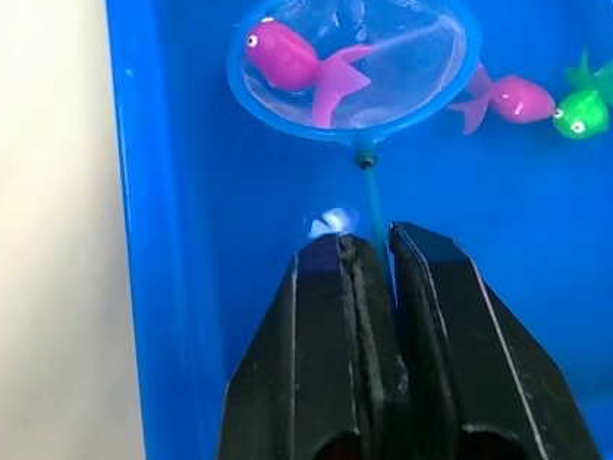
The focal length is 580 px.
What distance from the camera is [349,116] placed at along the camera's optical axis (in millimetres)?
164

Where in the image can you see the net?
(354, 52)

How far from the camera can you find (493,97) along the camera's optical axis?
202mm

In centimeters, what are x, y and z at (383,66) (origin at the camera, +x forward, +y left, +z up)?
(17.0, -2.3, 4.9)

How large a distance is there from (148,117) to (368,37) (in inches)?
2.94

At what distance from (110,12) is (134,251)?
71 millimetres

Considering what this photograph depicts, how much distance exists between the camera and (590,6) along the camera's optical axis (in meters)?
0.218

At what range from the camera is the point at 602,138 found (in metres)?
0.207

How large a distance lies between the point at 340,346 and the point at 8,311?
15.9 cm

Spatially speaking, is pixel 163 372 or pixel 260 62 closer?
pixel 163 372

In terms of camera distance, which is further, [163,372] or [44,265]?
[44,265]

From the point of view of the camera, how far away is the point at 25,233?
19.7 cm

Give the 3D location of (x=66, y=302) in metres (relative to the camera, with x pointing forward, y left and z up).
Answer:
(0.190, 0.077, -0.023)

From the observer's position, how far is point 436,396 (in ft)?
0.204

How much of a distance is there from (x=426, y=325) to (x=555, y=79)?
0.178 m

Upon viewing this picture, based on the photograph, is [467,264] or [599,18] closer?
[467,264]

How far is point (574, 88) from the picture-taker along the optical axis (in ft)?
0.680

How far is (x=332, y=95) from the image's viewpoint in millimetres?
168
